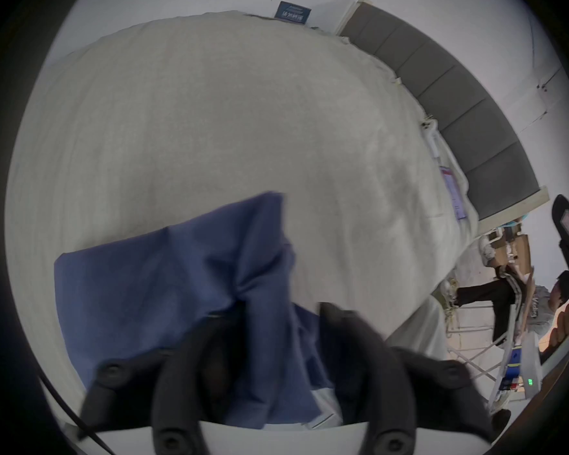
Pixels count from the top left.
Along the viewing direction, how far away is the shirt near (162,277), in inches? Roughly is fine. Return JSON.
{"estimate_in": 5}

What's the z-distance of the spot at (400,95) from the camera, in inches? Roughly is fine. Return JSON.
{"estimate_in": 17}

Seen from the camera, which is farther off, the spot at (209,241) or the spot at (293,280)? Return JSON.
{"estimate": "spot at (293,280)"}

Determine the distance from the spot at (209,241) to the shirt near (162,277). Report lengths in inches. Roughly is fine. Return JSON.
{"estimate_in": 2}

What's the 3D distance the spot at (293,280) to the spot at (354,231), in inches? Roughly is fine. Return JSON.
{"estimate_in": 4}

